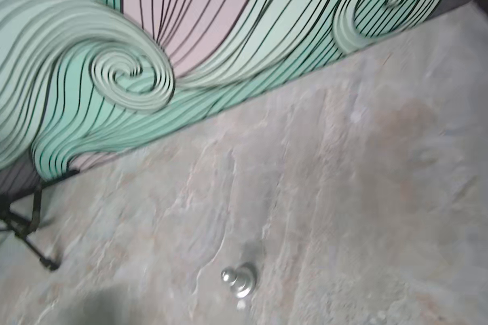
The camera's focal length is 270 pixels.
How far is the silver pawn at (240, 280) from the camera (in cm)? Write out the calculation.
Actual span ≈ 2.8 cm
Edge pixels: (237, 266), (245, 297)
Apparent span = √((245 - 237)² + (297 - 266)²) = 32 px
Depth = focal length · actual span / apparent span = 270 · 2.8 / 32 = 23.6 cm
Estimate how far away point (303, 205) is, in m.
0.276
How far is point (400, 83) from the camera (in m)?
0.300
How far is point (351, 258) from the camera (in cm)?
24.0
